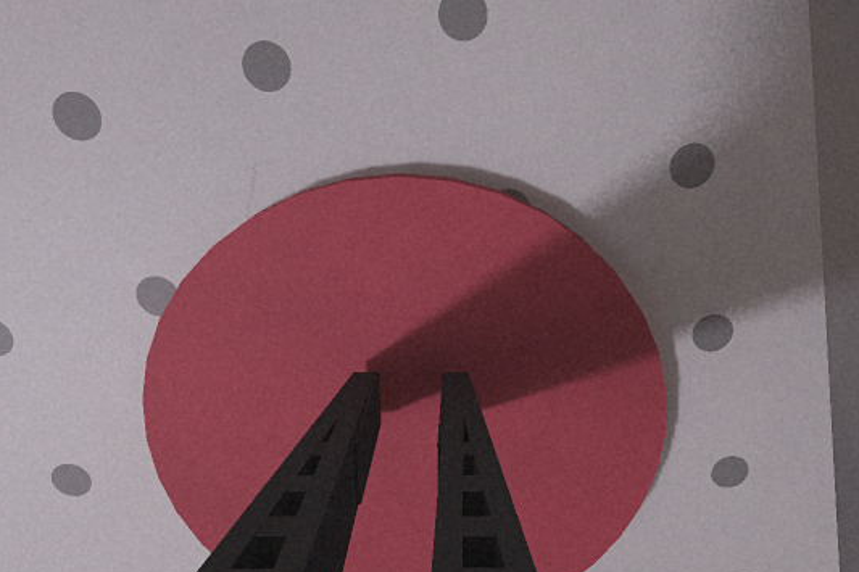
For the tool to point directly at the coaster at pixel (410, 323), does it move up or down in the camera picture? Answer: It has to go up to point at the coaster.
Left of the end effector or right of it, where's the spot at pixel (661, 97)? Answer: That's right.
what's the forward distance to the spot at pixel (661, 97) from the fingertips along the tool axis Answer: About 0.6 cm along the axis.
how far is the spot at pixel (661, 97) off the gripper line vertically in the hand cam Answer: It's 5.4 cm up.
